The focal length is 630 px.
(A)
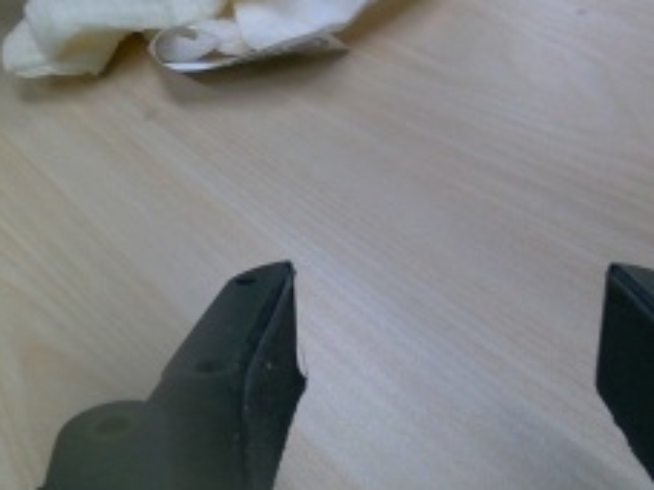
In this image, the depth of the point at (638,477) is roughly 12 centimetres.
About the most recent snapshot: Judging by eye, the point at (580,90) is 19 centimetres from the camera.
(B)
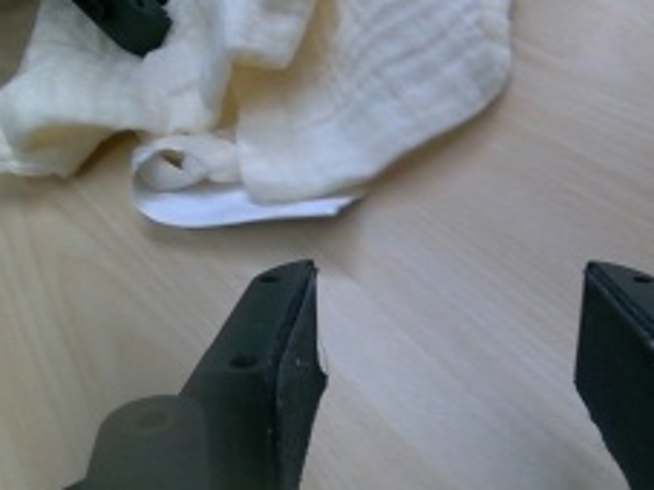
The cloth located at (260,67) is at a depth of 21 centimetres.
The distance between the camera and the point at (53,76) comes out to 23 centimetres.
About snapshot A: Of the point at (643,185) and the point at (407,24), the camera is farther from the point at (407,24).
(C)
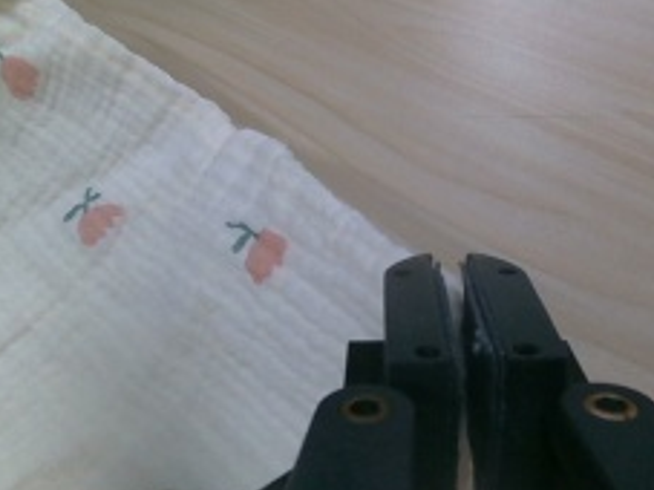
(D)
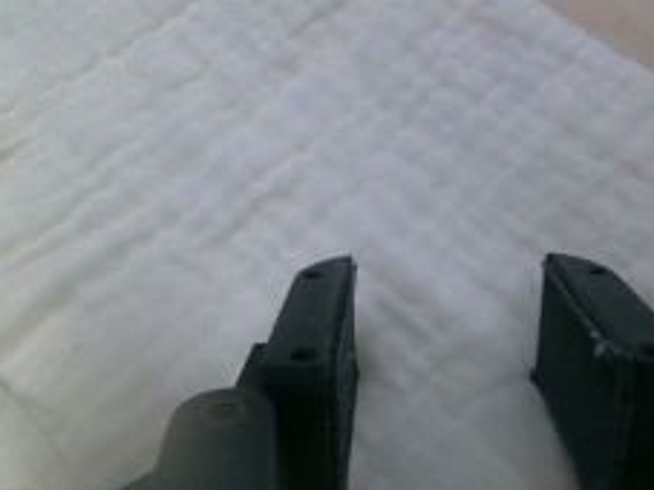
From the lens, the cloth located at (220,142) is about 14 centimetres away.
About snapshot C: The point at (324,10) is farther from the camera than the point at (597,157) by 9 centimetres.
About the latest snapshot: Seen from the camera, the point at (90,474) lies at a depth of 10 centimetres.
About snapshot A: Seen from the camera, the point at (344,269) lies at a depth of 17 centimetres.
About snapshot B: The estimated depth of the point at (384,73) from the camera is 20 centimetres.
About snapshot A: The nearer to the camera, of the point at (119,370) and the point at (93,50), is the point at (119,370).
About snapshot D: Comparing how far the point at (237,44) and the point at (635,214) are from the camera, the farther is the point at (237,44).
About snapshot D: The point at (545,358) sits 9 centimetres from the camera.
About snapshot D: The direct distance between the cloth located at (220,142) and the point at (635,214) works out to 8 centimetres.
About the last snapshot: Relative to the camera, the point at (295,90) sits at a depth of 15 centimetres.
